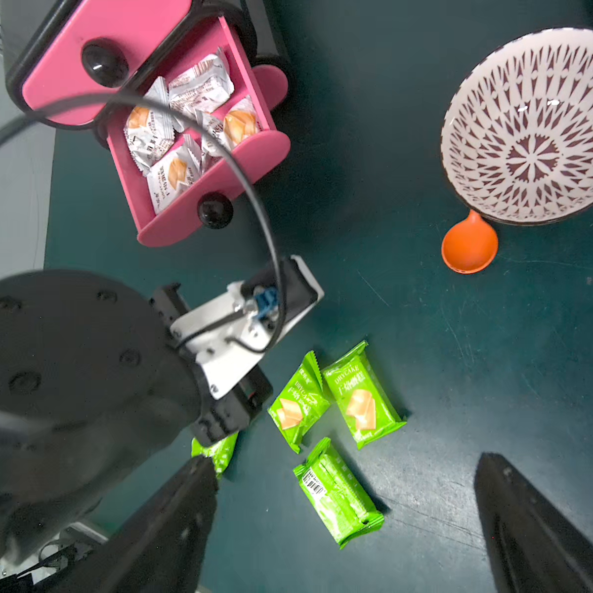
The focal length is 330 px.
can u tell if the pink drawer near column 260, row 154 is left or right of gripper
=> left
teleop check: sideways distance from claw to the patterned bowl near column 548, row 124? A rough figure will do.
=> right by 6 inches
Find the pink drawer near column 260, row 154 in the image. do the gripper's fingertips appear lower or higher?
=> lower
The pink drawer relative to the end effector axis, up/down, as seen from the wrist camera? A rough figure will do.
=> up by 2 inches
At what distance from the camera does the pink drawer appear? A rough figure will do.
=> 11 inches
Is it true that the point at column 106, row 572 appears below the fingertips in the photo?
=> yes
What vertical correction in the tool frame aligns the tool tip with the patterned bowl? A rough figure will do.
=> up by 3 inches
